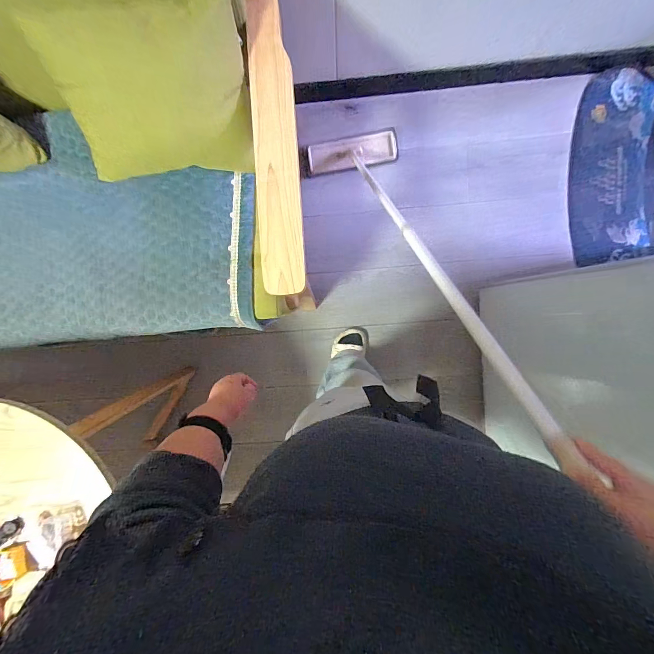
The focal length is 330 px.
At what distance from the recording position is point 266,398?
1.213m

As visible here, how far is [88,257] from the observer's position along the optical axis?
32.82 inches

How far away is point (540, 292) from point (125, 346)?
138.1cm

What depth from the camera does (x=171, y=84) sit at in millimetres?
684

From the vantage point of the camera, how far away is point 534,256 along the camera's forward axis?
1.213m

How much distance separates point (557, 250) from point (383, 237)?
0.626 metres

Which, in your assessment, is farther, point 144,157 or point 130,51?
point 144,157

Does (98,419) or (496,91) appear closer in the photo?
(98,419)

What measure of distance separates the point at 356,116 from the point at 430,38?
14.49 inches

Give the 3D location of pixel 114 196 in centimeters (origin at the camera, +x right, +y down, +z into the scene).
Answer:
(-55.1, -33.8, 84.7)

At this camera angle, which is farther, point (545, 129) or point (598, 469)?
point (545, 129)

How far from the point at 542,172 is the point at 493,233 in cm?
25.2

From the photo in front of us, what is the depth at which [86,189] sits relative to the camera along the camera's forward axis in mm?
851

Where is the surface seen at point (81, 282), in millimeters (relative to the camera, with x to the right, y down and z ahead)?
(-622, -114, 831)

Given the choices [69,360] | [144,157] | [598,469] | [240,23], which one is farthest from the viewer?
[69,360]

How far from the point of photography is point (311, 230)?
3.678ft

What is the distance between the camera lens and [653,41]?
3.313 ft

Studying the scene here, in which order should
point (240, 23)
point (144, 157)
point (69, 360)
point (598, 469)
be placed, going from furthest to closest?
1. point (69, 360)
2. point (144, 157)
3. point (240, 23)
4. point (598, 469)

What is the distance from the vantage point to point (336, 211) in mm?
1130

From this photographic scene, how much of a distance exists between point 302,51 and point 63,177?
0.777 m

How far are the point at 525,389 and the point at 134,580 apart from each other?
0.398 metres

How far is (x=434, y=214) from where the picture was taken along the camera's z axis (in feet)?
3.805

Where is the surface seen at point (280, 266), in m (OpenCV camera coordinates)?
(-0.089, -0.116, 0.631)
